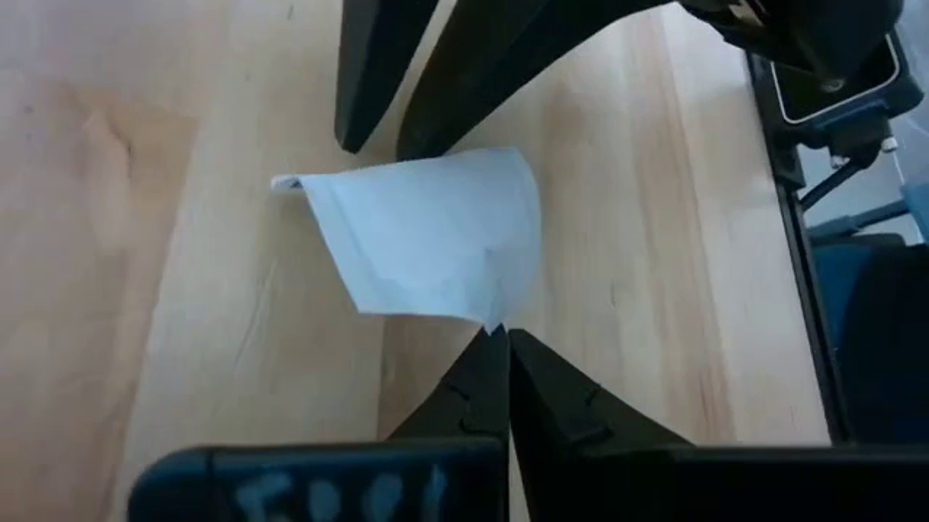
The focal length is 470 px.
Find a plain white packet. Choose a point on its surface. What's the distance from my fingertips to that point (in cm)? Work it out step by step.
Where the fingertips would meet: at (512, 347), depth: about 11.0 cm
Plain white packet: at (430, 222), depth: about 10.9 cm
Forward = object depth - fingertip depth = 10.9 - 11.0 = -0.1 cm
Right of the fingertips: about -1.9 cm
Down from the fingertips: about -2.9 cm
Distance = sqrt(forward^2 + right^2 + down^2) = sqrt((-0.1)^2 + (-1.9)^2 + (-2.9)^2) = 3.5 cm
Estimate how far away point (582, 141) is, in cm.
15.6
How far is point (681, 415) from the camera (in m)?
0.144
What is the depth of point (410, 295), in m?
0.102
